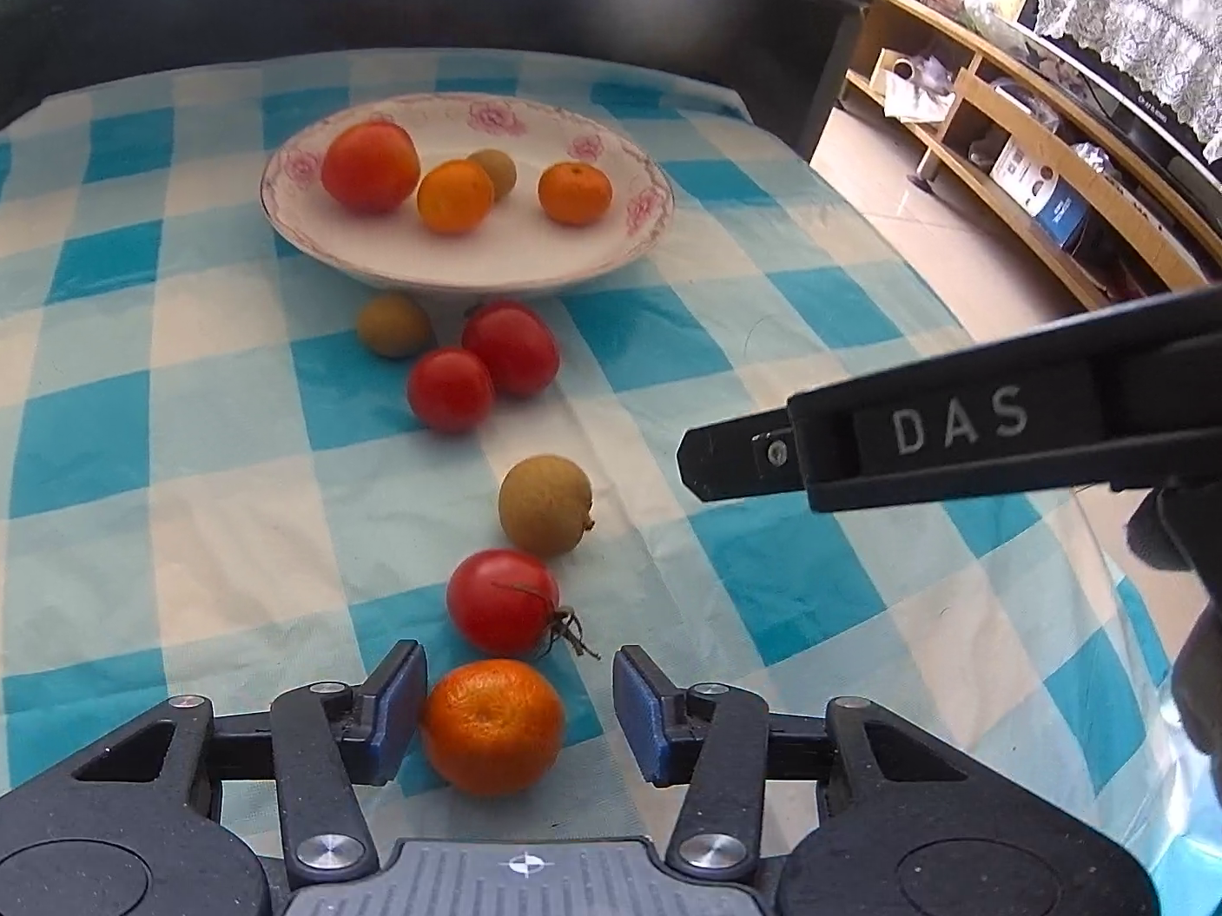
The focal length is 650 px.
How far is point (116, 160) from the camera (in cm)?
28.3
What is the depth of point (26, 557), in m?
0.162
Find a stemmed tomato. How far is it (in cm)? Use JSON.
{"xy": [504, 601], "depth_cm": 16.2}
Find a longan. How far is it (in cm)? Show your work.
Position in the image: (395, 325)
Opposite edges: (371, 351), (418, 305)
Span in pixels = sqrt((418 - 371)**2 + (351 - 305)**2) = 66 px
Physical span ~ 2.4 cm
Distance = focal length * physical span / span in pixels = 650 * 2.4 / 66 = 23.6 cm
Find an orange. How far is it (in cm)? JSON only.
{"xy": [493, 727], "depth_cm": 13.8}
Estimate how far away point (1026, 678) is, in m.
0.184
